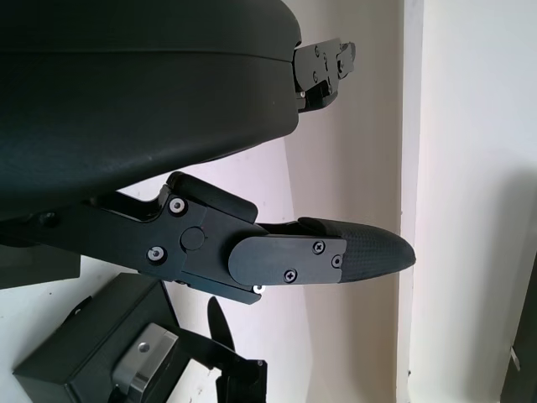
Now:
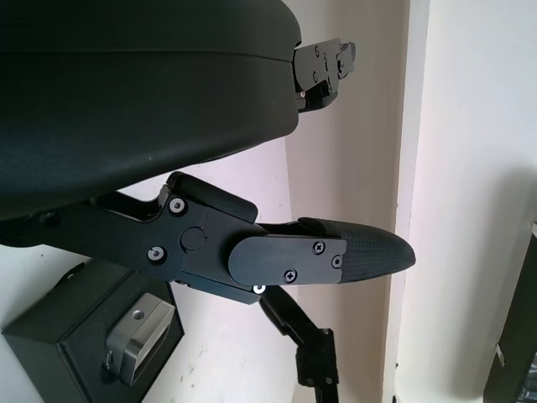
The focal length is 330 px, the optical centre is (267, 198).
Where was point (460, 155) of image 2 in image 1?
[462, 161]
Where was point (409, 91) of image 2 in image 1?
[406, 100]
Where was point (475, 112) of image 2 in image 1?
[475, 118]
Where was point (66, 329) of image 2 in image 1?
[74, 368]
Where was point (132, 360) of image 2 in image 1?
[138, 394]
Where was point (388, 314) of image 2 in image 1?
[398, 321]
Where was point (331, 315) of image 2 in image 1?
[340, 323]
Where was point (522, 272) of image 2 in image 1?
[532, 274]
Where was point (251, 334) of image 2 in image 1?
[259, 349]
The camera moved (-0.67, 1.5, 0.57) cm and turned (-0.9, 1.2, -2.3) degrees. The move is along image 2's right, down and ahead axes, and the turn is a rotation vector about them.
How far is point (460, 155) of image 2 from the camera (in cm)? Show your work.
Match in image 1: (462, 161)
Lens distortion: small
Corrected for the turn = (462, 161) rotated by (0.9, -1.2, 2.3) degrees = (455, 164)
Parallax in y = 164 - 155 = 9 px, too small to triangulate
Depth: about 60.5 cm
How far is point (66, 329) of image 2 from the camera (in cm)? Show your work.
Match in image 1: (74, 368)
Lens distortion: small
Corrected for the turn = (74, 368) rotated by (0.9, -1.2, 2.3) degrees = (60, 356)
Parallax in y = 356 - 329 = 27 px
Pixels from centre = 356 - 198 = 158 px
Depth = (focal length * move down - pixels from centre * move ahead) / parallax = (330 * 1.5 - 158 * 0.57) / 27 = (495 - 90.06) / 27 = 404.94 / 27 = 15.0 cm
